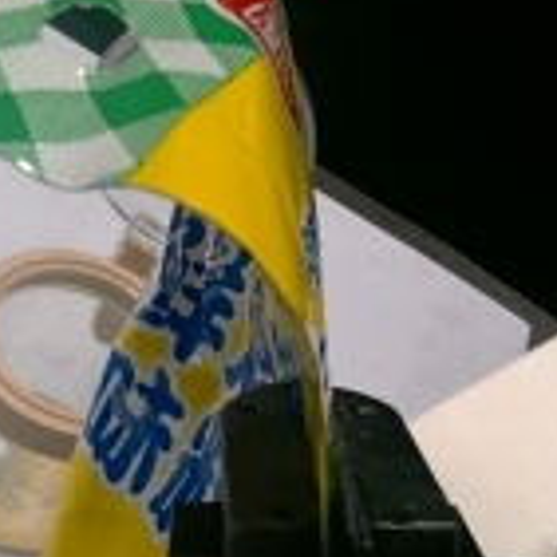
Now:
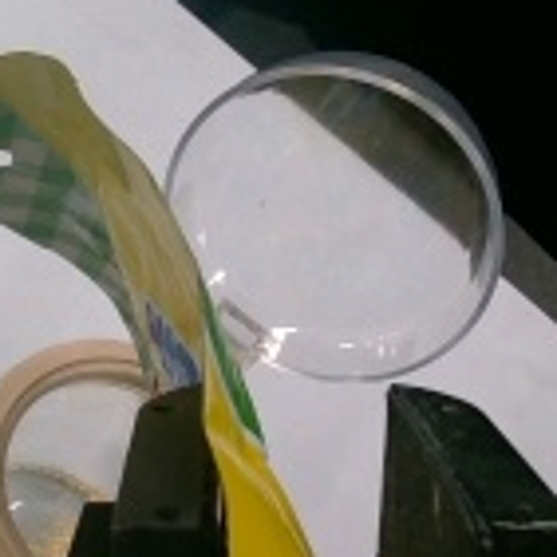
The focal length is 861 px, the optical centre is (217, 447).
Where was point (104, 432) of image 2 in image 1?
[76, 370]
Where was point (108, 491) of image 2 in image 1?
[83, 411]
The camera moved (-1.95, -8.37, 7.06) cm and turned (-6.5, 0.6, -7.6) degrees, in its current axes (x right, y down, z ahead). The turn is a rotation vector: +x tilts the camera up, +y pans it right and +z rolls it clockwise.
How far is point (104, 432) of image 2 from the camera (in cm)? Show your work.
Match in image 1: (76, 370)
Lens distortion: small
Without the rotation = (76, 370) rotated by (6.5, -0.6, 7.6) degrees = (82, 251)
Shift in y = 251 - 432 = -181 px
Pixels from centre = 251 - 447 = -196 px
Depth = (focal length * move down - pixels from centre * move ahead) / shift = (861 * (-8.37) - (-196) * 7.06) / (-181) = (-7206.57 - (-1383.76)) / (-181) = -5822.81 / (-181) = 32.2 cm
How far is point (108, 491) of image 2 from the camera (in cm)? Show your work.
Match in image 1: (83, 411)
Lens distortion: small
Without the rotation = (83, 411) rotated by (6.5, -0.6, 7.6) degrees = (85, 294)
Shift in y = 294 - 491 = -197 px
Pixels from centre = 294 - 447 = -153 px
Depth = (focal length * move down - pixels from centre * move ahead) / shift = (861 * (-8.37) - (-153) * 7.06) / (-197) = (-7206.57 - (-1080.18)) / (-197) = -6126.39 / (-197) = 31.1 cm
